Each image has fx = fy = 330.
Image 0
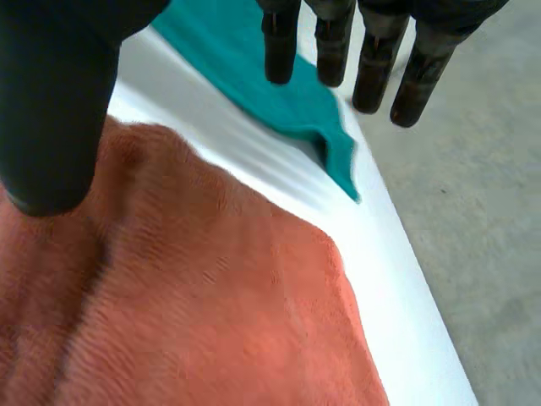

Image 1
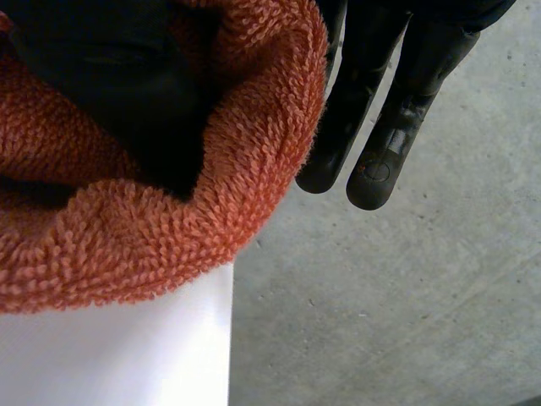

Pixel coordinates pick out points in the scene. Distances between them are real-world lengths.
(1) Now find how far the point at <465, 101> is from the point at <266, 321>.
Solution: approximately 51.2cm
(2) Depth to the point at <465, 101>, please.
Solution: approximately 49.1cm
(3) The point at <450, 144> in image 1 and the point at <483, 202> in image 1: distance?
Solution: approximately 13.1cm
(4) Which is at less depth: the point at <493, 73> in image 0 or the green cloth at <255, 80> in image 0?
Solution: the green cloth at <255, 80> in image 0
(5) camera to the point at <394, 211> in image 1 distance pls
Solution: approximately 56.1cm
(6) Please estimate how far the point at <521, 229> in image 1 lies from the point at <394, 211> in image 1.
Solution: approximately 24.4cm
